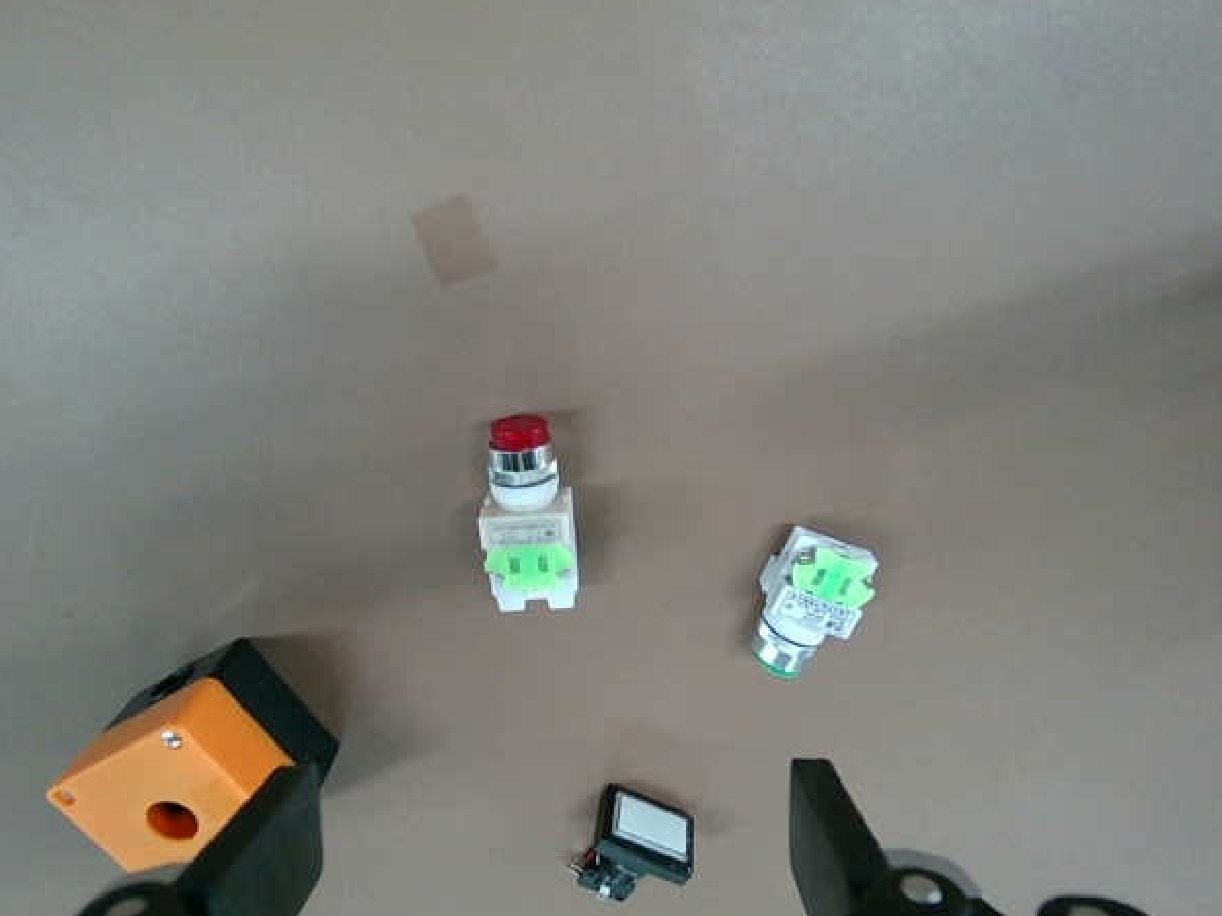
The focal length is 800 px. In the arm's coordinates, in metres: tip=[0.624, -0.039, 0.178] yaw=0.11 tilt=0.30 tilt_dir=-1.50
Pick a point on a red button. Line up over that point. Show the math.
Red button: pixel (524, 518)
Going straight down, the gripper lands at: (588, 458)
Error right in the image ≈ -0.025 m
Error up in the image ≈ -0.014 m
Image right, in the arm's axes = (cos(yaw), sin(yaw)) = (cos(0.11), sin(0.11)) = (0.994, 0.110)
Image up, in the arm's axes = (-sin(yaw), cos(yaw)) = (-0.110, 0.994)
Move = error right · image right + error up · image up = -0.025 · (0.994, 0.110) + (-0.014) · (-0.110, 0.994) = (-0.023, -0.017) m
New position = tip + move = (0.624, -0.039) + (-0.023, -0.017) = (0.601, -0.056) m
Length of the move = √((-0.023)² + (-0.017)²) = 0.029 m
Lined up before the move (within 0.02 m)? 0.029 ≥ 0.02, so no
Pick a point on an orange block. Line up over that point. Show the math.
Orange block: pixel (163, 779)
Going straight down, the gripper lands at: (588, 458)
Error right in the image ≈ -0.174 m
Error up in the image ≈ -0.112 m
Image right, in the arm's axes = (cos(yaw), sin(yaw)) = (cos(0.11), sin(0.11)) = (0.994, 0.110)
Image up, in the arm's axes = (-sin(yaw), cos(yaw)) = (-0.110, 0.994)
Move = error right · image right + error up · image up = -0.174 · (0.994, 0.110) + (-0.112) · (-0.110, 0.994) = (-0.161, -0.130) m
New position = tip + move = (0.624, -0.039) + (-0.161, -0.130) = (0.463, -0.169) m
Length of the move = √((-0.161)² + (-0.130)²) = 0.207 m
Lined up before the move (within 0.02 m)? 0.207 ≥ 0.02, so no
